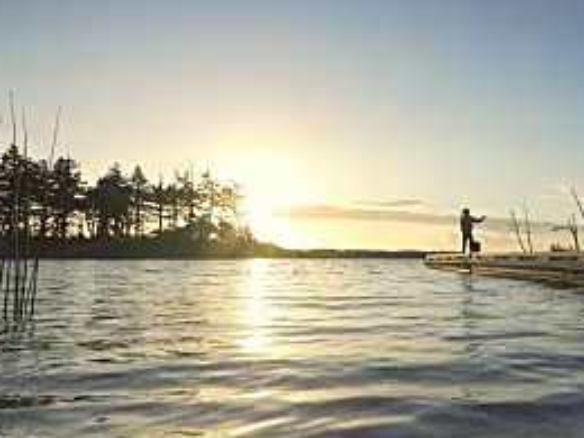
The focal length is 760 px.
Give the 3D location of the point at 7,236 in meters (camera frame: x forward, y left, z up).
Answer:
(11.05, 3.80, -0.24)

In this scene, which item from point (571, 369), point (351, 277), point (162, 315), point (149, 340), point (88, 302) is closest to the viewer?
point (571, 369)

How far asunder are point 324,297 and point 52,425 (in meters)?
10.2

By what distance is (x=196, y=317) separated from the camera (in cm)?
956

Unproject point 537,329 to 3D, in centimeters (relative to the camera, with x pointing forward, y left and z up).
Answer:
(693, -231, -103)

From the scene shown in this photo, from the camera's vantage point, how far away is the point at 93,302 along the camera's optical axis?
12.7 m

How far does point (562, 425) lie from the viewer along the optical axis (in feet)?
10.0

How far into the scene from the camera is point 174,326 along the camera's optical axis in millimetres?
8376

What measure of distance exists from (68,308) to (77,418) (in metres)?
7.83

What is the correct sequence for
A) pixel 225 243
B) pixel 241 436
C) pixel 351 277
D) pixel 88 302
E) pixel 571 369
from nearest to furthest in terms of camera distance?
pixel 241 436 < pixel 571 369 < pixel 88 302 < pixel 351 277 < pixel 225 243

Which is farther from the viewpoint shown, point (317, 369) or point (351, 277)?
point (351, 277)

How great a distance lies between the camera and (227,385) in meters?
4.47

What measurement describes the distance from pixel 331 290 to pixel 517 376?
38.6 ft

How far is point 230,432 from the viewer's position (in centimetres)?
325

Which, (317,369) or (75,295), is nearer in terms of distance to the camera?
(317,369)

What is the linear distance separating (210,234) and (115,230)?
27.7ft

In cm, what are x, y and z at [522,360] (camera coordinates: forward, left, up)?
(495, -154, -95)

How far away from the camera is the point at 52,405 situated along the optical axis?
4050mm

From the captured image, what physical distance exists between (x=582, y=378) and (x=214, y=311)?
23.3 ft

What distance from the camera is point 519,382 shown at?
4101 mm

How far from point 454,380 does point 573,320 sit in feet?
13.0

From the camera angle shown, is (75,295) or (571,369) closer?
(571,369)

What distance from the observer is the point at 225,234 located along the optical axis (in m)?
75.1
